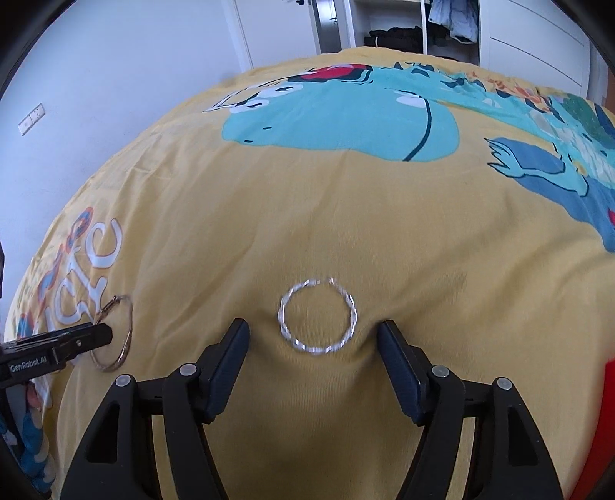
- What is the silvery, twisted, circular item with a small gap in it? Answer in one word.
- ring
- How far away from the viewer does the surface at (396, 454) sit? (in millimeters)
- 72 mm
- What's the distance between the bedspread located at (346, 215) and the surface at (376, 330)? (in millimeters)
- 73 mm
- The bedspread located at (346, 215) — depth? (in millimeters)
- 145 mm
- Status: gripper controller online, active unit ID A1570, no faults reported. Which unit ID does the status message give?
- Unit ID A1570
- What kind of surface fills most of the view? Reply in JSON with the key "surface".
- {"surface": "yellow fabric with a cartoon print"}
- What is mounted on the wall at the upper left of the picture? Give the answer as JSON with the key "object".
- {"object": "white wall socket or switch plate"}
